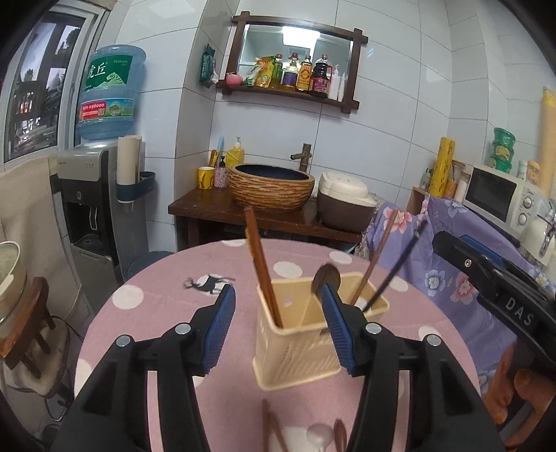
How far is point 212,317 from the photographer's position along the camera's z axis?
0.089 metres

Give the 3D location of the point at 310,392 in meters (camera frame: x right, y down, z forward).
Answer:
(0.046, 0.228, 0.241)

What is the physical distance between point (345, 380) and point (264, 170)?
97.3 cm

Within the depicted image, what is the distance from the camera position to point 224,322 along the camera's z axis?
100mm

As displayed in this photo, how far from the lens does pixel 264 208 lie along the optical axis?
828 mm

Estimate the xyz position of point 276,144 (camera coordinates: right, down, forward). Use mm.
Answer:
(-11, -489, 1099)

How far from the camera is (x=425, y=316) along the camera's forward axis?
0.403 meters

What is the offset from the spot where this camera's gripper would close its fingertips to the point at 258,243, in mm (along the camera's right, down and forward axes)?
(-19, -25, 69)

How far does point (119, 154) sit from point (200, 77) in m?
0.490

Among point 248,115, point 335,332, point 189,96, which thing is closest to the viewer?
point 335,332

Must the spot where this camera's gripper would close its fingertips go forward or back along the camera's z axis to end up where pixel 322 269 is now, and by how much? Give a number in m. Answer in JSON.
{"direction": "forward", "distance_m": 0.099}

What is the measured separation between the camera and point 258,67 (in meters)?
0.845

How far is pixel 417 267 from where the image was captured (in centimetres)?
74.8

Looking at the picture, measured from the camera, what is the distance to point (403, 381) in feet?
0.819

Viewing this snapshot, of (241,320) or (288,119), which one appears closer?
(241,320)

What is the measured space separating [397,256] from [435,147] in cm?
90.2

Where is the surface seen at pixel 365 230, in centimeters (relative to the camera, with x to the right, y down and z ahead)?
(35.1, -1.1, 81.8)

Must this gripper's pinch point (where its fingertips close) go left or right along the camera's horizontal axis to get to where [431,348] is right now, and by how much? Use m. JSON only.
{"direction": "right", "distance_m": 0.062}

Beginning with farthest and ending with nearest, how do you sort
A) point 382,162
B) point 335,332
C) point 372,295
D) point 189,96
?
point 382,162
point 189,96
point 372,295
point 335,332

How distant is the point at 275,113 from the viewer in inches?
40.44

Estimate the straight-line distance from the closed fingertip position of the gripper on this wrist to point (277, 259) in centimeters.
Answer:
42.6

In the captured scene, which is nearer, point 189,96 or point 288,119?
point 189,96

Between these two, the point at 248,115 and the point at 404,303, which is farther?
the point at 248,115

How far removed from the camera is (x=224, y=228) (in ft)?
3.301

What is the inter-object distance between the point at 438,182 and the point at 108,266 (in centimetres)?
165.3

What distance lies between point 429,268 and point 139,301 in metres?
1.133

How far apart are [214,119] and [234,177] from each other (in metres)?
0.502
